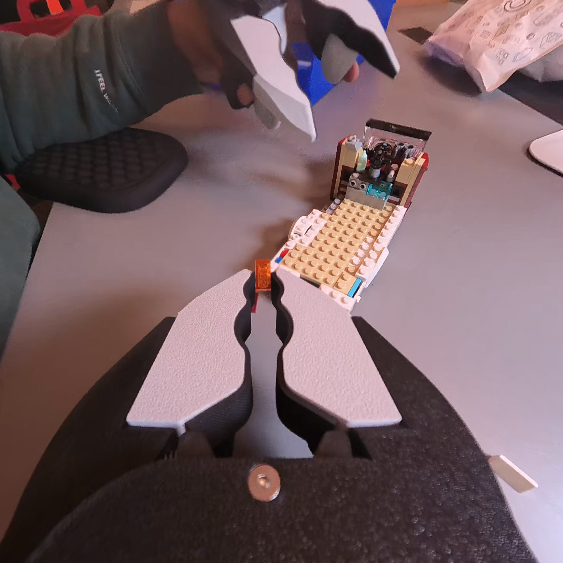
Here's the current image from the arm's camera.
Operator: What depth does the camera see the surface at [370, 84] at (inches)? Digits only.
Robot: 16.4
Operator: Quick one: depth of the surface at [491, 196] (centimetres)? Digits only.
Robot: 26.4
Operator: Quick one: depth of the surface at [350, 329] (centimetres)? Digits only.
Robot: 9.2
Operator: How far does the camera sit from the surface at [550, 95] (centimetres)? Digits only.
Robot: 37.7
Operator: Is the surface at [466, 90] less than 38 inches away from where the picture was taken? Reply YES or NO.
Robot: YES
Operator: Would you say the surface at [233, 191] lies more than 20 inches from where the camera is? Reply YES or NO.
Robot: NO
